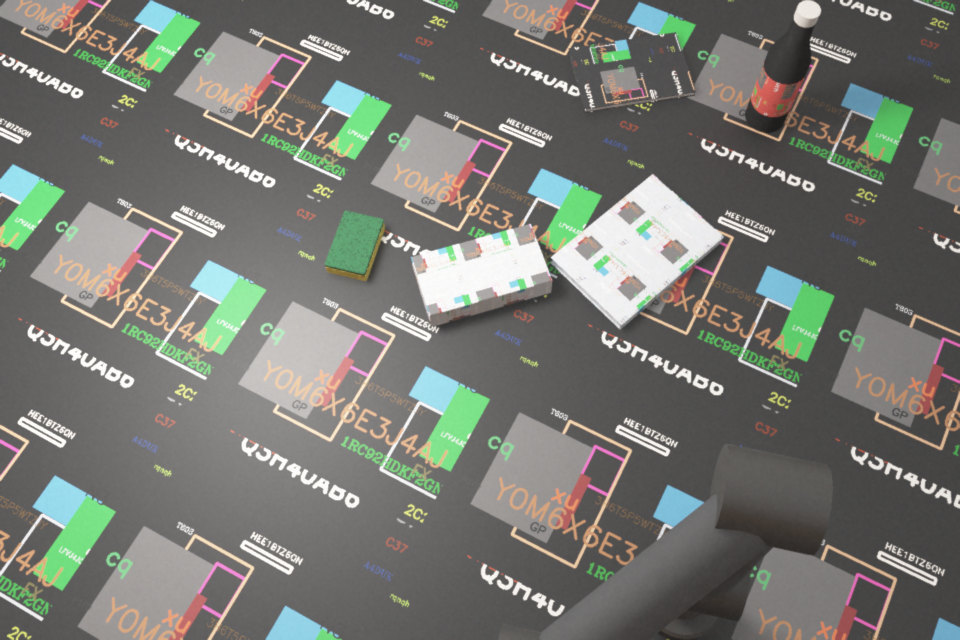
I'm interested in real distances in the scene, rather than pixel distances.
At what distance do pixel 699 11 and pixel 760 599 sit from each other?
91.1 cm

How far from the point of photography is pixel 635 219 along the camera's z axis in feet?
4.581

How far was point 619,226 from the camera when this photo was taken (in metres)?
1.392

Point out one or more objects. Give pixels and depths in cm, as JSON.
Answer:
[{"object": "bottle", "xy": [783, 72], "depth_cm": 134.7}, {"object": "box", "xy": [481, 275], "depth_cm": 133.9}]

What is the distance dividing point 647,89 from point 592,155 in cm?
14.3

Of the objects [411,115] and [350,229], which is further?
[411,115]

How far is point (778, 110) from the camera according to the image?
142.1cm

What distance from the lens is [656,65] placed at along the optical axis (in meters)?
1.516

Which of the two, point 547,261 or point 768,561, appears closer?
point 768,561

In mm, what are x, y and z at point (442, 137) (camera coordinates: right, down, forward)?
(-56, -274, 1479)

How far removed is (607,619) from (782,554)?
0.487 metres

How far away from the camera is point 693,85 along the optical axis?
1.499m

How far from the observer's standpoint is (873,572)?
1206mm

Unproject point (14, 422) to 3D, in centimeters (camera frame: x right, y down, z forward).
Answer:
(-61.7, 13.6, 130.5)

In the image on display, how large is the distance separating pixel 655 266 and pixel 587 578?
1.430 feet

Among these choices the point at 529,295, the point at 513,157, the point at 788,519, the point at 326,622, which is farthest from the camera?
the point at 513,157

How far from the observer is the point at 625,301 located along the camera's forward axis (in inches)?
52.91

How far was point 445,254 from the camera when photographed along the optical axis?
4.440ft
